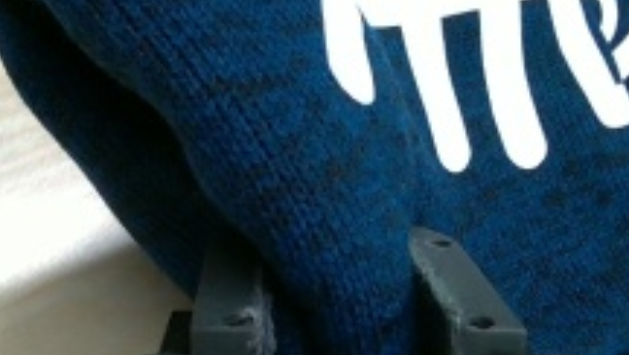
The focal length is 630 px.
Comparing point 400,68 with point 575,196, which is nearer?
point 400,68

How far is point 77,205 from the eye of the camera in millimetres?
161

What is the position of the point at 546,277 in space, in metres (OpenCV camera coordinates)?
(0.049, 0.022, 0.137)

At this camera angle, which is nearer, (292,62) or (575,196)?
(292,62)

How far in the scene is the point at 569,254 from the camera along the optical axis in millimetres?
141

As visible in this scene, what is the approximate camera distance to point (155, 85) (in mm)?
80

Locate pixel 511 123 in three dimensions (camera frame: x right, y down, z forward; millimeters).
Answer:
(42, -11, 140)

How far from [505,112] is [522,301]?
0.132 ft

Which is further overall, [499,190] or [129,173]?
[499,190]

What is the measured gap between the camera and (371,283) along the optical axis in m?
0.084

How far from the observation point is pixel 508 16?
0.140 metres

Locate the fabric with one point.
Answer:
(414, 181)

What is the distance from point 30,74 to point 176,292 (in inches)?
3.14

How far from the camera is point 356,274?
83 mm

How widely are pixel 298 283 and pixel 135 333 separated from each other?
0.265ft

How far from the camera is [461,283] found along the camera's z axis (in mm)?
83

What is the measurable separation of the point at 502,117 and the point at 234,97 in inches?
3.03

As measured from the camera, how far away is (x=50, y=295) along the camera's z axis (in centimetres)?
14.3
